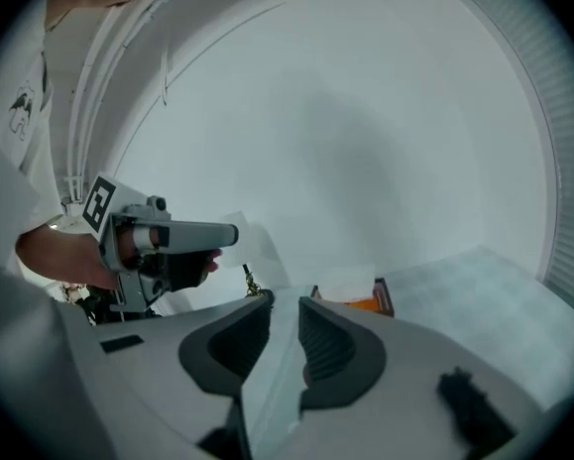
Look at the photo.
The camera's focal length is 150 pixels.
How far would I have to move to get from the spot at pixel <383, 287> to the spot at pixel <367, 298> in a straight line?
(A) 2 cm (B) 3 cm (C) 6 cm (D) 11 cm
(C) 6 cm
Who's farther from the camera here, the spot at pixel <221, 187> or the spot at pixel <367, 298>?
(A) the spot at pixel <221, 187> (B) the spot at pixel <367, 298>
(A) the spot at pixel <221, 187>
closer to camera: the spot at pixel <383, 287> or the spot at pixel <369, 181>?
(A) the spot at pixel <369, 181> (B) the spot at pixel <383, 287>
(B) the spot at pixel <383, 287>
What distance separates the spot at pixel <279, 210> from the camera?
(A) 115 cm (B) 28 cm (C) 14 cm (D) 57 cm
(D) 57 cm
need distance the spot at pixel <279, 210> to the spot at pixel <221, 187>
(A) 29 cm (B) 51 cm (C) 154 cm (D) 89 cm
(A) 29 cm
